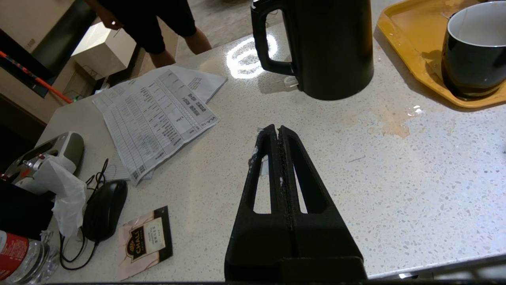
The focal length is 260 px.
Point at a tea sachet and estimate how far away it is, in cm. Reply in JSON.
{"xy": [144, 242], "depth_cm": 41.7}
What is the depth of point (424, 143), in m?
0.357
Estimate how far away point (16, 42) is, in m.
1.897
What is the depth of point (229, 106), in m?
0.533
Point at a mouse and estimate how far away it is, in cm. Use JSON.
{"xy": [104, 210], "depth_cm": 45.3}
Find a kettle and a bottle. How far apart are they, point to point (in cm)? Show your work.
Kettle: at (332, 47), depth ≈ 38.4 cm
Bottle: at (19, 257), depth ≈ 40.9 cm
Gap across the image ≈ 58.5 cm
Depth gap = 40.9 - 38.4 = 2.5 cm
Total distance = √(gap across the image² + depth gap²) = √(58.5² + 2.5²) = 58.6 cm
